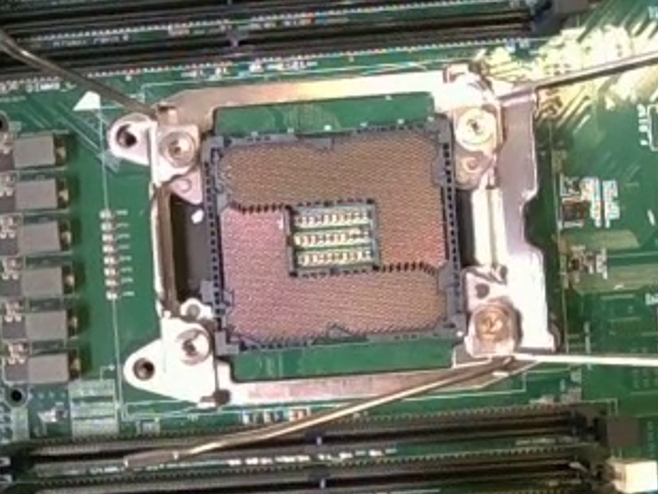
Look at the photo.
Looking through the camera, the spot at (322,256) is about 0.200 metres away.
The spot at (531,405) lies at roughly 0.202 metres from the camera.
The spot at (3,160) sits 0.199 metres from the camera.
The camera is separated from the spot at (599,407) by 0.198 metres.
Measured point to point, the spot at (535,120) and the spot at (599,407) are 0.068 metres apart.
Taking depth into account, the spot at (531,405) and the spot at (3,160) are 0.140 metres apart.
